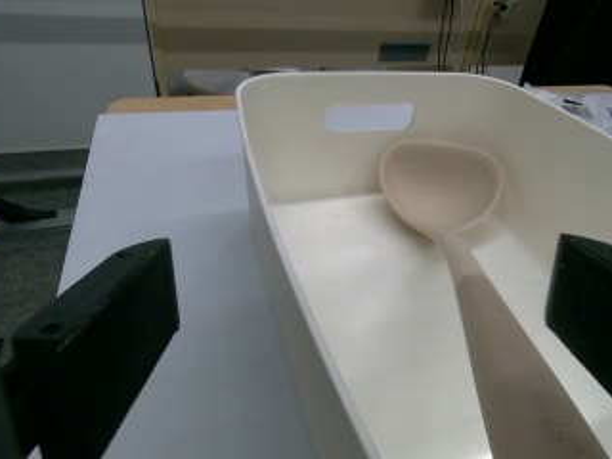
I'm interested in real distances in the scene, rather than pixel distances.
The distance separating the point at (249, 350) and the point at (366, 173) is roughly 6.6 inches.
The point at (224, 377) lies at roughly 7.9 inches from the camera.
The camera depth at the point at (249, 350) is 8.4 inches.
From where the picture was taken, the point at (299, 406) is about 7.5 inches away.
